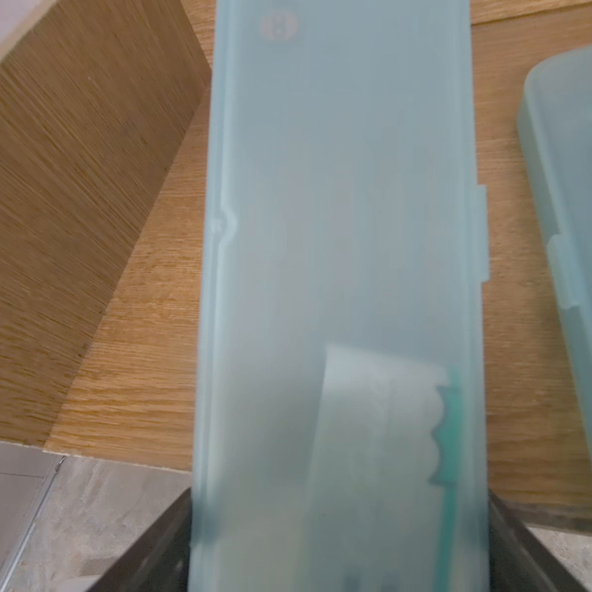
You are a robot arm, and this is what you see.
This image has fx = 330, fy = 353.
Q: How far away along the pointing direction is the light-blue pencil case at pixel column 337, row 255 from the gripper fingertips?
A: 2.2 centimetres.
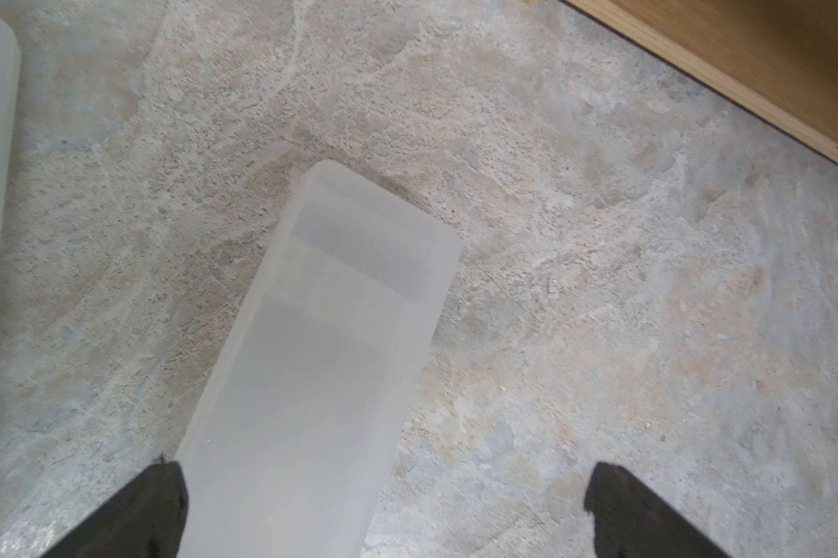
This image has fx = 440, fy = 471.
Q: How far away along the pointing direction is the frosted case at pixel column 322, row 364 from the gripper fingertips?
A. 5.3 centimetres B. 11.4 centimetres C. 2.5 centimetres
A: A
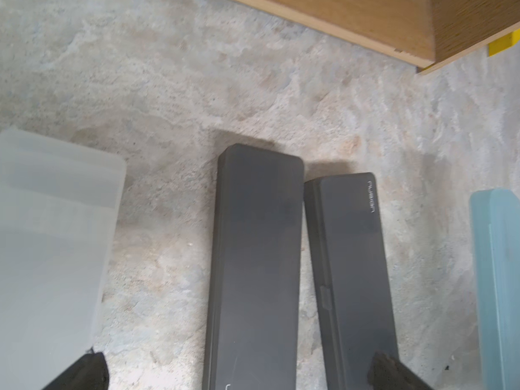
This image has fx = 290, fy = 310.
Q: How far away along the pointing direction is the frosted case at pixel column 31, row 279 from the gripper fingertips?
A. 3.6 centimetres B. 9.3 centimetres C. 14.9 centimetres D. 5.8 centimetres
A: D
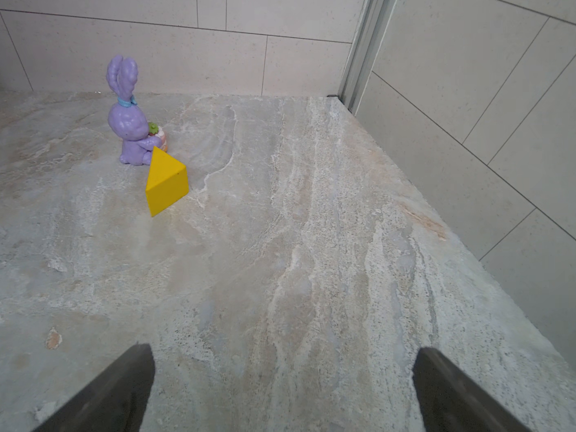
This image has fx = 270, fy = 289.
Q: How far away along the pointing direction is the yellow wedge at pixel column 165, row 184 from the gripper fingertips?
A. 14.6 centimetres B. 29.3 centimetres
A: A
